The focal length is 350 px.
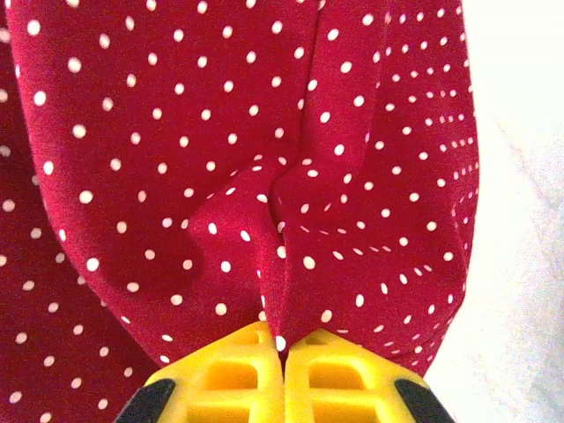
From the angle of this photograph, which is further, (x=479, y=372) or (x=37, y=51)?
(x=479, y=372)

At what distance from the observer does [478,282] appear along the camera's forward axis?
20.3 cm

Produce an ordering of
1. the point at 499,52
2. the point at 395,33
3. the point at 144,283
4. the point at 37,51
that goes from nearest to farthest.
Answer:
the point at 37,51, the point at 144,283, the point at 395,33, the point at 499,52

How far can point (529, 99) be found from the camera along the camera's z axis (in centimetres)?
20.3

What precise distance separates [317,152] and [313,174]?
0.01 metres

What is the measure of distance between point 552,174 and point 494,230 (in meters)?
0.06

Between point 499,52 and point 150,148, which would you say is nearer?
point 150,148

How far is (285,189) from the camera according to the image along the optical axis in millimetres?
131

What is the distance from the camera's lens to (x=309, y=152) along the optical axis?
0.471 feet

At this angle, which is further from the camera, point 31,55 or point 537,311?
point 537,311

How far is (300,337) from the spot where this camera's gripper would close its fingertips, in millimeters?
14

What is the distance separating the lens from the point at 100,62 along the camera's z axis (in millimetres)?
104

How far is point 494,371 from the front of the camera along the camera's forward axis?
0.21 m

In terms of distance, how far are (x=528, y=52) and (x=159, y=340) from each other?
245 millimetres

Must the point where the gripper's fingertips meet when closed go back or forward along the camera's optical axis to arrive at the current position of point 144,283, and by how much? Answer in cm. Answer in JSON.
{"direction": "forward", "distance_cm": 2.4}

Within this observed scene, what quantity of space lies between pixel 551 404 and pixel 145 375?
266 mm

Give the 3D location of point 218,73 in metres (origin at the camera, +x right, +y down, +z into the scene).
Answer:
(-0.022, -0.051, 0.126)

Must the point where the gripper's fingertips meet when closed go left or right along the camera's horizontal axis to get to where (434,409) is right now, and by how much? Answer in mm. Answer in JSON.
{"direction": "right", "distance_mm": 23}

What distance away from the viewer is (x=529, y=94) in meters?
0.20

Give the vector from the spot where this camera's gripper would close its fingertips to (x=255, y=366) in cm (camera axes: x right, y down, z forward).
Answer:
(-0.6, -0.4, -2.3)

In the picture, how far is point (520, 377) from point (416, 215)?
158mm

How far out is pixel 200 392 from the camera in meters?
0.06

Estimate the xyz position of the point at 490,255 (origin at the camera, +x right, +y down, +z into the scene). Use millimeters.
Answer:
(126, 25, 204)

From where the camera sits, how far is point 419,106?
0.524ft

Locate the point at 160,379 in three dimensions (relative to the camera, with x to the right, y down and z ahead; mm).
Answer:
(-22, 31, 64)

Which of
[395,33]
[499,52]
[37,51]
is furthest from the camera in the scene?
[499,52]
